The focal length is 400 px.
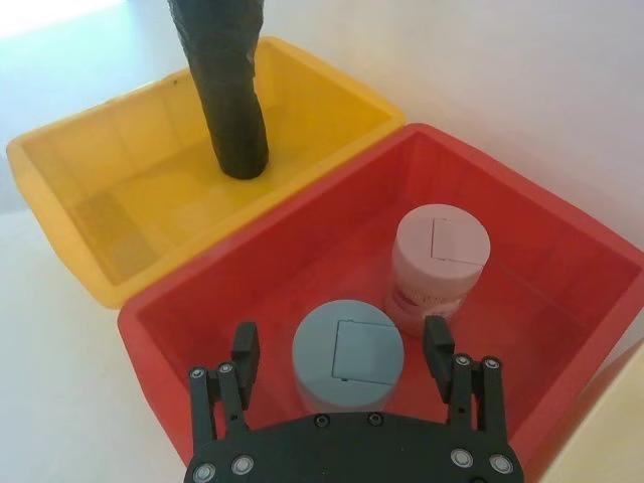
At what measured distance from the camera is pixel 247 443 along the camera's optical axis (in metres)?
0.11

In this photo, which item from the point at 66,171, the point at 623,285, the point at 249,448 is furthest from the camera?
the point at 66,171

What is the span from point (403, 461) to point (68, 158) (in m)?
0.35

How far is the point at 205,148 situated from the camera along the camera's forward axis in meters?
0.40

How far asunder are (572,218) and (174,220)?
306 millimetres

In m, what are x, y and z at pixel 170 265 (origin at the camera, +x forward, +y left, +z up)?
(0.244, 0.091, -0.014)

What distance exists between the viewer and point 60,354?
286 mm

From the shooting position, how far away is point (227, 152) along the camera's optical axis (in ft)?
1.17

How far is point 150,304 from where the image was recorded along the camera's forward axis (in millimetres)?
230

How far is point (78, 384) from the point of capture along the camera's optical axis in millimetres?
272

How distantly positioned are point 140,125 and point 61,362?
20.7 centimetres

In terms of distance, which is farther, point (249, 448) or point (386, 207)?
point (386, 207)

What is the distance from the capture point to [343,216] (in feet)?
1.02

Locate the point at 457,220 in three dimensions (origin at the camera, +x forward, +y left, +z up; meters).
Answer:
(0.236, -0.083, 0.013)

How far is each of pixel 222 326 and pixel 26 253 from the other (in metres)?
0.20

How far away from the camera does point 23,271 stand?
332 mm

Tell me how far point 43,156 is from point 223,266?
196 mm

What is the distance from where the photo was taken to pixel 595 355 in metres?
0.20

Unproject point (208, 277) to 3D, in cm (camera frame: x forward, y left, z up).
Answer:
(25.0, 6.9, -2.2)

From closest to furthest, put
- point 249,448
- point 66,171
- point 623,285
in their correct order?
point 249,448 → point 623,285 → point 66,171

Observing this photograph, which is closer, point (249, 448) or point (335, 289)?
point (249, 448)

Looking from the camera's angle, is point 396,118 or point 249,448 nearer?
point 249,448

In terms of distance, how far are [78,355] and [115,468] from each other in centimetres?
8.5
